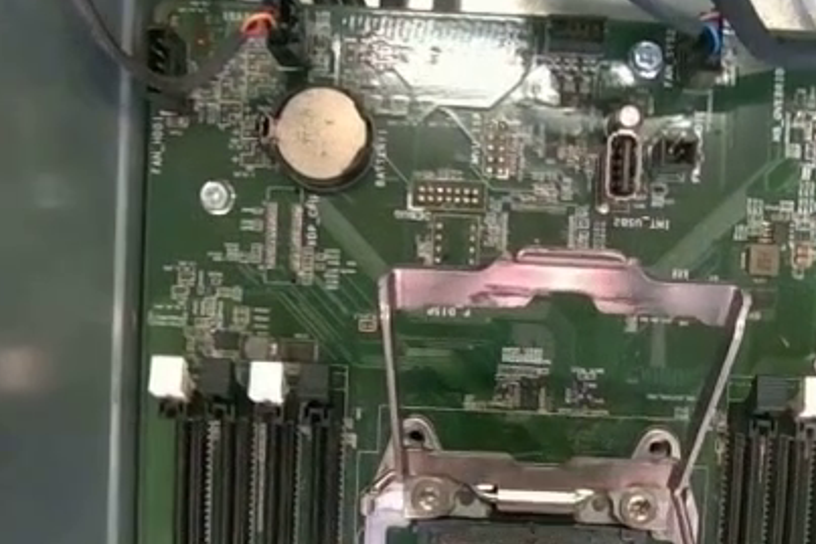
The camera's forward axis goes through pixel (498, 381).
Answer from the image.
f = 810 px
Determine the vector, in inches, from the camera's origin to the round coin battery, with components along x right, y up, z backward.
(-1.5, 2.1, -6.9)

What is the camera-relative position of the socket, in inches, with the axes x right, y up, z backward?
(0.3, -1.3, -6.4)

